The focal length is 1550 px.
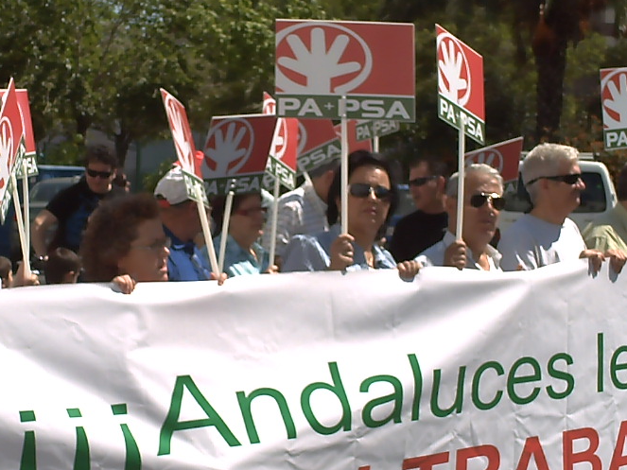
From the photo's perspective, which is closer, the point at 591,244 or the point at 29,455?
the point at 29,455

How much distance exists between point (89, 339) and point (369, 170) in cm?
229

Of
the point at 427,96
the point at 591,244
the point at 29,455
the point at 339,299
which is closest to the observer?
the point at 29,455

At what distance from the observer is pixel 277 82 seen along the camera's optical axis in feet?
17.9

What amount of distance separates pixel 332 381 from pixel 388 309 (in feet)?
1.22

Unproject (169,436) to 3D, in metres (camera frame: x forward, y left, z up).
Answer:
(4.50, 0.42, -0.58)

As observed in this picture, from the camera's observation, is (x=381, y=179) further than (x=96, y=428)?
Yes

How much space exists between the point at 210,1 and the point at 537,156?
4134cm

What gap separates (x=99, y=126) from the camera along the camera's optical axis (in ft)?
153

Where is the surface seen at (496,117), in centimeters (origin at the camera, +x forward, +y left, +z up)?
(4361, -506, 326)

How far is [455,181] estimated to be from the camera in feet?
24.8

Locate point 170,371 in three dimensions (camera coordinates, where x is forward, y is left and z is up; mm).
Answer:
(4555, 420, -400)

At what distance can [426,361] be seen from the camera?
17.4 ft

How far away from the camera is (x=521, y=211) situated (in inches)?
679

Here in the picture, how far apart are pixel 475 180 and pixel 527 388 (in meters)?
1.10

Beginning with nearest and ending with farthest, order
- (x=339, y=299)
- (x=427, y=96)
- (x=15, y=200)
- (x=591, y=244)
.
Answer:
1. (x=339, y=299)
2. (x=15, y=200)
3. (x=591, y=244)
4. (x=427, y=96)

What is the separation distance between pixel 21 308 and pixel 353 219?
7.26ft

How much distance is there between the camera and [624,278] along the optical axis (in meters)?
6.16

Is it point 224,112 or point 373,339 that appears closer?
point 373,339

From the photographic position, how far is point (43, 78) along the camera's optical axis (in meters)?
39.5

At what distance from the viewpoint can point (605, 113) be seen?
8.88 metres

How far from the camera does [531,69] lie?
46.0 metres

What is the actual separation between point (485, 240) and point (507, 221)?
9.77 meters
